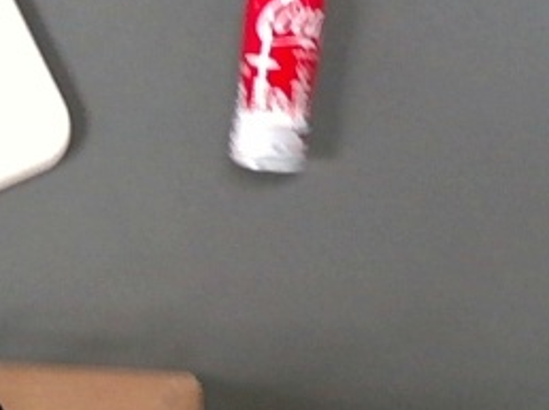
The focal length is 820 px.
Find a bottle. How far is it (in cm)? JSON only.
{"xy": [284, 9], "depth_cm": 52.5}
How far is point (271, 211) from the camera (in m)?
0.602
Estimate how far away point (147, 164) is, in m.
0.596
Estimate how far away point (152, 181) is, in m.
0.599
